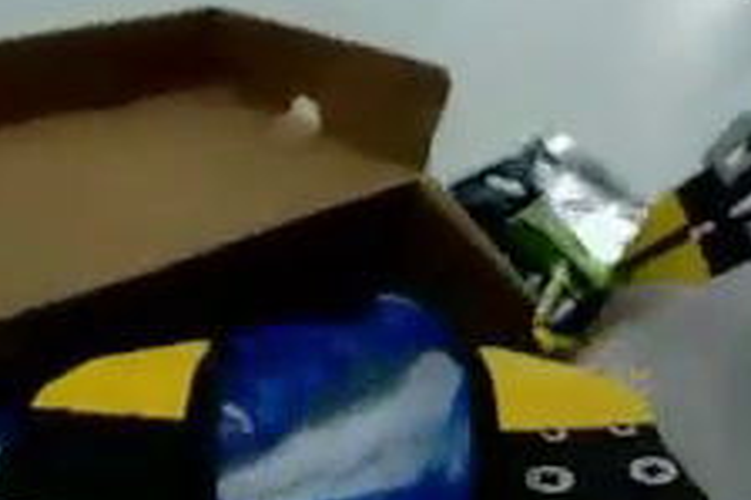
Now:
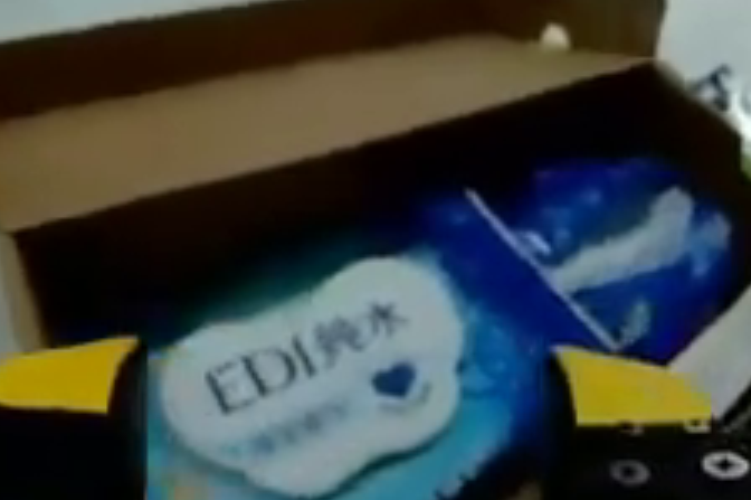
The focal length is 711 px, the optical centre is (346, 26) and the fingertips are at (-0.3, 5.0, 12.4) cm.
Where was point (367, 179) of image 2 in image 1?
[26, 338]
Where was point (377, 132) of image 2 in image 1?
[37, 299]
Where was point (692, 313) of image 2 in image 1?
out of view
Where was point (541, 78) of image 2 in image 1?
[268, 206]
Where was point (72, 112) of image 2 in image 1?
out of view
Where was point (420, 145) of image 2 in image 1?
[94, 303]
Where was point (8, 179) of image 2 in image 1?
out of view
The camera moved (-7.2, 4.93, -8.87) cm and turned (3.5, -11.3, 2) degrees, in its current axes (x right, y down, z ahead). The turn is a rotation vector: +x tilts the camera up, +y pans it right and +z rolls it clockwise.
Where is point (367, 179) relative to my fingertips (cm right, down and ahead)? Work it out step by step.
In image 1: (26, 338)
Lens distortion: too large to triangulate
Depth ≈ 26.3 cm
Right of the camera = (x − centre x) × depth / focal length = (367 − 346) × 26.3 / 711 = 0.8 cm
Down from the camera = (y − centre y) × depth / focal length = (179 − 26) × 26.3 / 711 = 5.7 cm
From the fingertips = (right, down, depth) − fingertips = (0.8, 5.7, 26.3) − (-0.3, 5.0, 12.4) = (1.1, 0.7, 13.9) cm
Is that point where the fingertips would close? no
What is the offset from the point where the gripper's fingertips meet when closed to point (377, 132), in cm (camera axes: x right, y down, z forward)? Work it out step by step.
In image 1: (37, 299)
Lens distortion: too large to triangulate
Depth ≈ 26.1 cm
Right of the camera = (x − centre x) × depth / focal length = (377 − 346) × 26.1 / 711 = 1.1 cm
Down from the camera = (y − centre y) × depth / focal length = (132 − 26) × 26.1 / 711 = 3.9 cm
From the fingertips = (right, down, depth) − fingertips = (1.1, 3.9, 26.1) − (-0.3, 5.0, 12.4) = (1.4, -1.1, 13.7) cm
Is that point where the fingertips would close? no
